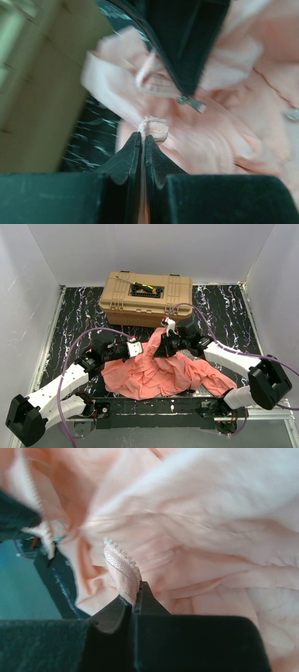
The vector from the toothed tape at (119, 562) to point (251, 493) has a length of 7.2 cm.
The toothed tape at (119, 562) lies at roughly 10.8 cm from the camera.
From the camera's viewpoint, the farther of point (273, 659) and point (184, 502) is point (273, 659).
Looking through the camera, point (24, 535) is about 13.8 cm away.
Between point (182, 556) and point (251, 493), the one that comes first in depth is point (251, 493).
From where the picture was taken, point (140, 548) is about 18.0 cm away.
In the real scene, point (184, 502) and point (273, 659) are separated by 15.5 cm, point to point.
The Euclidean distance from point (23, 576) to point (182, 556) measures 47.2 cm.
